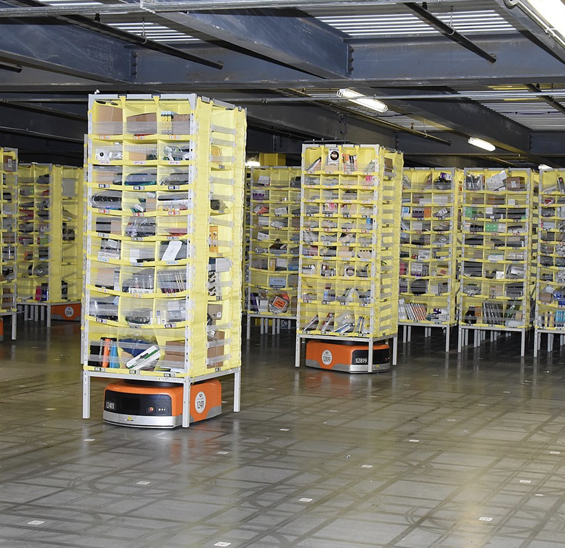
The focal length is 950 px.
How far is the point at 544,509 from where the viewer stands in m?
6.89

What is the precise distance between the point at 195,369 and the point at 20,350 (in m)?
6.93

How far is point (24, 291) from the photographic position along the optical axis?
19.9 metres

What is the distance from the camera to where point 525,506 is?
6973 mm

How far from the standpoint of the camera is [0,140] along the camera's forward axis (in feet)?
72.5

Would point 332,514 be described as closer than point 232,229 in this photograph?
Yes

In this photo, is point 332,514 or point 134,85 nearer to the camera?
point 332,514

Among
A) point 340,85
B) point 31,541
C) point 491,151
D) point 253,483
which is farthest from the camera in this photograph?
point 491,151

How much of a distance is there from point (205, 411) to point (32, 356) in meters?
5.80

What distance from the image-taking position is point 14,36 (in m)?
9.53

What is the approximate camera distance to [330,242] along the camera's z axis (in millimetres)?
13859

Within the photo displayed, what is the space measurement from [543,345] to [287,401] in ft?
29.4

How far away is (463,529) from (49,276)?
14.7m

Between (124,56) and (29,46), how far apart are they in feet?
6.15

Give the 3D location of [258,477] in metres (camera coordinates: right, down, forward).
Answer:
(-0.20, 1.64, 7.63)

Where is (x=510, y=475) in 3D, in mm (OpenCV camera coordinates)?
(1902, 1681, 7895)

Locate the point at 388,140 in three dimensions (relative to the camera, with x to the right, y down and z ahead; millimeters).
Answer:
(2292, -2875, 20391)

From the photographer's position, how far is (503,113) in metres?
16.7

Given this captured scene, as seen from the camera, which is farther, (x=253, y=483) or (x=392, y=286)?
(x=392, y=286)

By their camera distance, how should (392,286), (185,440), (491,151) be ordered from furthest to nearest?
(491,151) → (392,286) → (185,440)

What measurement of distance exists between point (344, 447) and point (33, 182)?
41.7 ft

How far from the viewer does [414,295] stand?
1722 cm

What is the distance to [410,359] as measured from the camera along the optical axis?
50.8 feet
